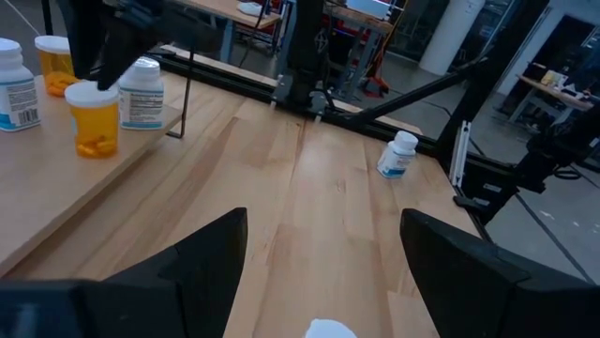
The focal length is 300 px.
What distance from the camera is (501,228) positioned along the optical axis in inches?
88.44

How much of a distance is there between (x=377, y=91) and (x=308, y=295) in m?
3.61

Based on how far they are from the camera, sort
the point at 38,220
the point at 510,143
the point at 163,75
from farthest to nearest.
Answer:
the point at 510,143
the point at 163,75
the point at 38,220

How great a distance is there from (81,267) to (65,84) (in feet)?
0.84

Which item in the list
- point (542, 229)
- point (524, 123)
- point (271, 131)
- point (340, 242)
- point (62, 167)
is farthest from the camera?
point (524, 123)

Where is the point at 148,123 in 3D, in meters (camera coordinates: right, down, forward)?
(-0.198, -0.063, 0.389)

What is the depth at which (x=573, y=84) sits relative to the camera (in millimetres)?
3969

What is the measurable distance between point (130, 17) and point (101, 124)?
118mm

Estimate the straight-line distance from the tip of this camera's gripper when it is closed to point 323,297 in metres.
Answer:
0.24

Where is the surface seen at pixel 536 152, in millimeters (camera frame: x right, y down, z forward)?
(544, -45, 696)

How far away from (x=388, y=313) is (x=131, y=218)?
29.9 centimetres

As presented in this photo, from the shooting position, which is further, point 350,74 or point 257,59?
point 257,59

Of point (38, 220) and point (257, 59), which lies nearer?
point (38, 220)

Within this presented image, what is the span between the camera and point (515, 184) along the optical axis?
2.427 feet

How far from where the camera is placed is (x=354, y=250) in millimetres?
394

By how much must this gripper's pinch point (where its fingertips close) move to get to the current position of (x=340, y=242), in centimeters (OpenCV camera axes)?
(4.1, 7.3, 28.9)

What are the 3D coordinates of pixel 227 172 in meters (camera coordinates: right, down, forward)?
(-0.110, 0.000, 0.448)

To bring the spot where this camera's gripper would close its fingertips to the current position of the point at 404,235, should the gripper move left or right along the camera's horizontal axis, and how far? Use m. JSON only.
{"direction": "right", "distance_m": 0.025}

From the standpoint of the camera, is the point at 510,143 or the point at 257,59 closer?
the point at 257,59

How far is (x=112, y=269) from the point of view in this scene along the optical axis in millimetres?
277

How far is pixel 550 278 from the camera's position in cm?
6.0

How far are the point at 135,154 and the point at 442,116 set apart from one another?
394.4 centimetres

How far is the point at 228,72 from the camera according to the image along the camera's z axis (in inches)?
29.36

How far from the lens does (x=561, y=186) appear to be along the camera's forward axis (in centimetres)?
339.3

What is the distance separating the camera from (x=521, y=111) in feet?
14.48

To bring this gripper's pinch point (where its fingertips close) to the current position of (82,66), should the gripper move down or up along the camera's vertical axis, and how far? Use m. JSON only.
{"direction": "up", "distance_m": 0.115}

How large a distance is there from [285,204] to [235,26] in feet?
7.42
